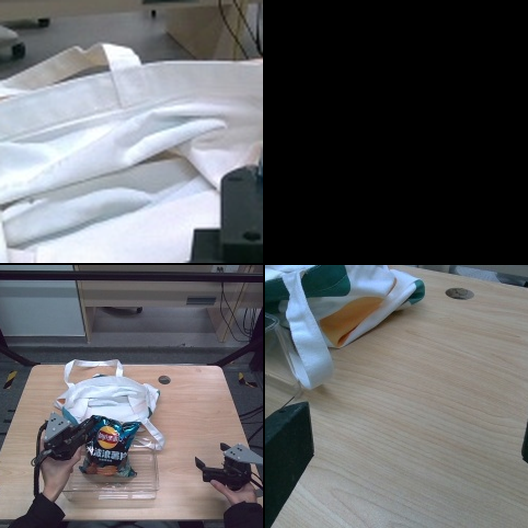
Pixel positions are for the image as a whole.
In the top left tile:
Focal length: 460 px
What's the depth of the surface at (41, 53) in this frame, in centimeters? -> The camera is 202.5 centimeters from the surface at (41, 53).
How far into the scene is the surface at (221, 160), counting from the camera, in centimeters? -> Depth: 36.4 centimeters.
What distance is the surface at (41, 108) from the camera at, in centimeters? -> Around 35.8 centimeters.
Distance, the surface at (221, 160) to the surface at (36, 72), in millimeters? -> They're about 235 millimeters apart.
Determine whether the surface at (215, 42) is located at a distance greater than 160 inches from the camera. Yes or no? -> no
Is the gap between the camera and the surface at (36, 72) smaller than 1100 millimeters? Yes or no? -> yes
